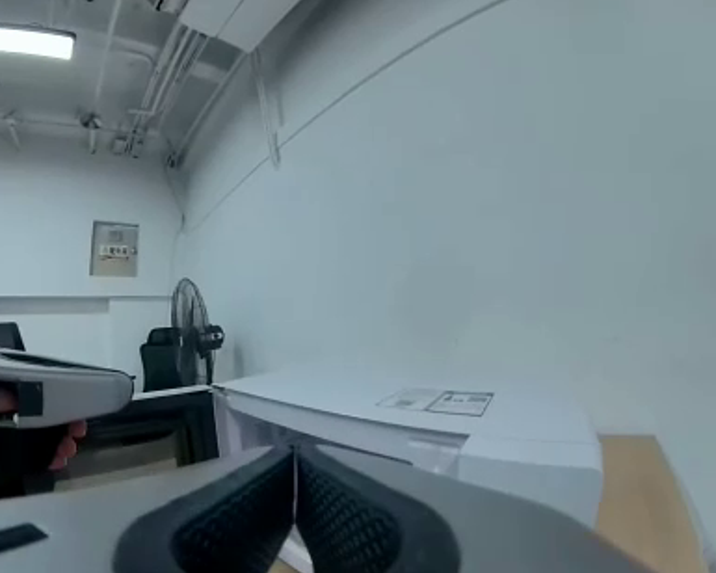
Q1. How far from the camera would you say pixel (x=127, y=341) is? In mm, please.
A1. 1956 millimeters

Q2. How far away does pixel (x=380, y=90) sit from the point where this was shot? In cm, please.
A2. 108.1 centimeters

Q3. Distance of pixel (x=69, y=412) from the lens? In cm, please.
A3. 8.3 centimeters

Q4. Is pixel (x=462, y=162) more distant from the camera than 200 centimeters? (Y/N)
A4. N

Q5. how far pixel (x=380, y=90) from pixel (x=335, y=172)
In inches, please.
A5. 15.8 inches

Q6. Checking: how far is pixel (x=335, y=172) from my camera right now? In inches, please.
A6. 48.1 inches

